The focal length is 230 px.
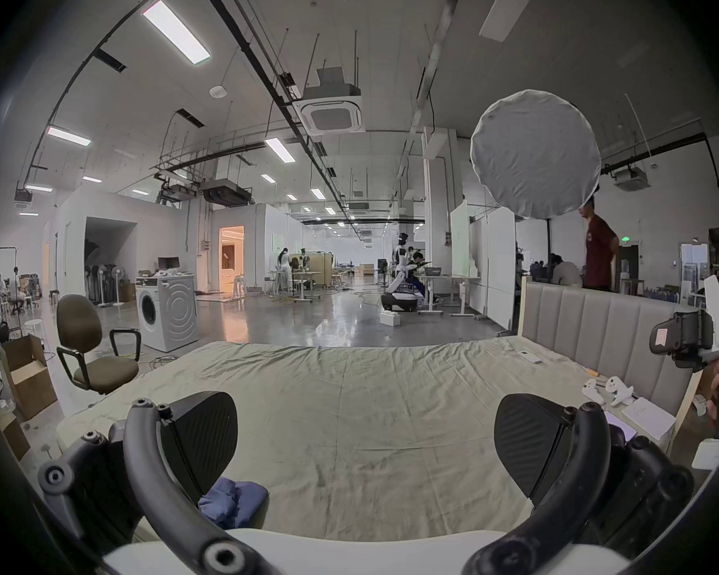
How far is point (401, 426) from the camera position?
57.5 centimetres

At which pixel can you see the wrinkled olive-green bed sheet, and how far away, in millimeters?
(356, 411), 659 millimeters

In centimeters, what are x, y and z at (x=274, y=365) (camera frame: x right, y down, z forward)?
(-39.5, 36.2, 98.3)

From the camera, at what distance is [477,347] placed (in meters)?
1.15

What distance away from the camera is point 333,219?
7839 millimetres

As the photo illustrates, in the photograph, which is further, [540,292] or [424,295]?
[424,295]

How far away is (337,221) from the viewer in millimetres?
7759

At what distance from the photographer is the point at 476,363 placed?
951mm

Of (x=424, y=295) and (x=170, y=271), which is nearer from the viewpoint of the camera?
(x=170, y=271)

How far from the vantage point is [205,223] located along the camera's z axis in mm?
6575

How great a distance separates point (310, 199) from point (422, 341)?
7031 mm

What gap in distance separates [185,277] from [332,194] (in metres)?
6.66

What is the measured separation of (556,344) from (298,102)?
3869 millimetres

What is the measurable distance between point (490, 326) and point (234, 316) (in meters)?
4.51

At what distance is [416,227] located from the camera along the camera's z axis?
7729mm

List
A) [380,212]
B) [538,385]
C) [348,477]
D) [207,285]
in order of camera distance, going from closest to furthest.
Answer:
[348,477] → [538,385] → [207,285] → [380,212]

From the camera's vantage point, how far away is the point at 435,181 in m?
5.87

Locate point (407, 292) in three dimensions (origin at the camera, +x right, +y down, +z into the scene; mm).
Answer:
(977, 102, 4663)
